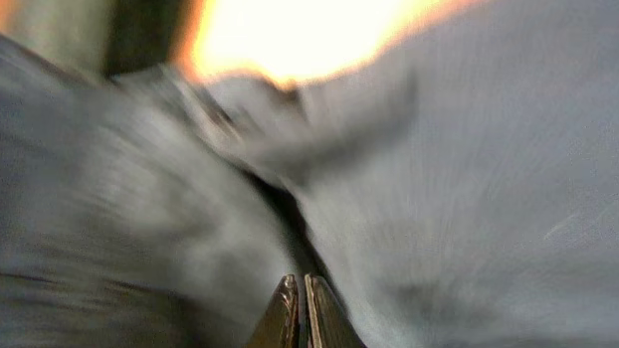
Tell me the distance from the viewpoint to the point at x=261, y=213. 18.5 centimetres
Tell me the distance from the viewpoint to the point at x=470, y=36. 13.2 centimetres
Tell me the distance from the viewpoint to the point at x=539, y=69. 11.9 centimetres
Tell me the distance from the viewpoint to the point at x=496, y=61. 12.7 centimetres
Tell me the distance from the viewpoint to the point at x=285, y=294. 7.8 centimetres
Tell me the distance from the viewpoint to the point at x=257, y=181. 19.2 centimetres
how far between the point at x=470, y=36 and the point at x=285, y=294 12.5 centimetres
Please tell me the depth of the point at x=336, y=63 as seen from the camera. 16.9 centimetres
